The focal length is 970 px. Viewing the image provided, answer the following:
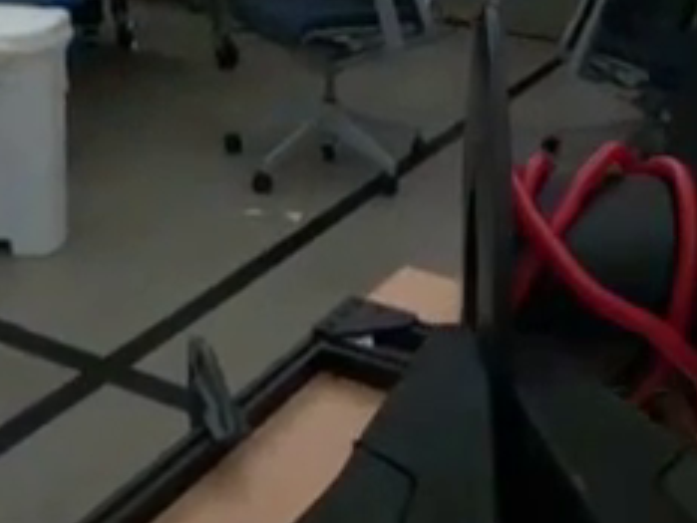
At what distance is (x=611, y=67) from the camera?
2.94m

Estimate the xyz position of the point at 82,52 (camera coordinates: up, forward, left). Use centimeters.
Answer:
(92.7, 430.6, 116.6)

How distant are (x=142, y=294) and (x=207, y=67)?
196.6 centimetres

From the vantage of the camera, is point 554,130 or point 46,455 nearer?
point 46,455

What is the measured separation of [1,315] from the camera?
7.584ft

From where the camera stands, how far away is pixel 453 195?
3.00 m

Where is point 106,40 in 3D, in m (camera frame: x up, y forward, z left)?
(1.009, 4.428, 1.093)

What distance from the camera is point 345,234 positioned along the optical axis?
8.989 feet

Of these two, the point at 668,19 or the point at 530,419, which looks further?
the point at 668,19

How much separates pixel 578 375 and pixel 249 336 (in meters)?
2.18

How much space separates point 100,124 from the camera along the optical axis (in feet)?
11.45

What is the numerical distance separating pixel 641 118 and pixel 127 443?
2.25m

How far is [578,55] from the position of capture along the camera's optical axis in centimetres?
302.2

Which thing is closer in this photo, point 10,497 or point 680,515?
point 680,515

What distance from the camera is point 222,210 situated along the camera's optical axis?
2.87 metres

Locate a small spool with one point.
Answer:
(650, 264)

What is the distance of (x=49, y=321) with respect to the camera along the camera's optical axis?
7.509 feet

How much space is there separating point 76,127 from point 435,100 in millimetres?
1342
